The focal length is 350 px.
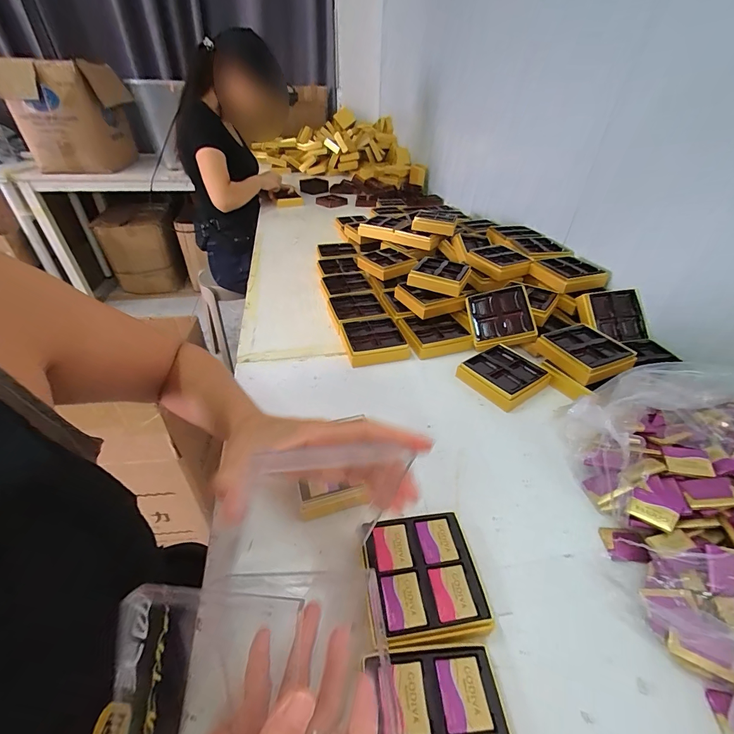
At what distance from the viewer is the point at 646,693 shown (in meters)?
0.27

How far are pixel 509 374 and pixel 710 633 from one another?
0.33 m

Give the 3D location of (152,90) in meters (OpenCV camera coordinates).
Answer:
(-1.152, -1.489, 1.909)

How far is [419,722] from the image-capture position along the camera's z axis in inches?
9.25

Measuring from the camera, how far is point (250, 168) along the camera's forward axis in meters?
1.39

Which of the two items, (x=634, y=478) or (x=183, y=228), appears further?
(x=183, y=228)

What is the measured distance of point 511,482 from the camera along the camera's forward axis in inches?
16.11

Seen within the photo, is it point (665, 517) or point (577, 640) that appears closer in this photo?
point (577, 640)

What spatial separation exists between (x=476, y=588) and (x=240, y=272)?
1.31 m

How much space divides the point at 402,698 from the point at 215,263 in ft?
4.96

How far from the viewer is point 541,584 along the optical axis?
0.33m

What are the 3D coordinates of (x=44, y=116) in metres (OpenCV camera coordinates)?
(-1.564, -1.214, 1.722)

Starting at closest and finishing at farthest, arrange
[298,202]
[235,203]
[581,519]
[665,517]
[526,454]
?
[665,517]
[581,519]
[526,454]
[235,203]
[298,202]

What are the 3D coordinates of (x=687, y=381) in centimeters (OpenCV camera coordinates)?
(37.6, 1.7, 41.6)

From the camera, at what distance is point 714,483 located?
35.2 cm

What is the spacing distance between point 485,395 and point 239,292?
1254mm

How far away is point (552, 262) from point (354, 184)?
4.051 feet

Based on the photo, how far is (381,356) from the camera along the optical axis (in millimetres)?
581

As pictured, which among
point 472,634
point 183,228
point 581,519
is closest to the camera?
point 472,634

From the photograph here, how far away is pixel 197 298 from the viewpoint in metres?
2.46

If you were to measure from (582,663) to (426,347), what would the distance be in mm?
417

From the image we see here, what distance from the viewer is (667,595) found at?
0.30m

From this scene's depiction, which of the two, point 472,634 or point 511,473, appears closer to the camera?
point 472,634
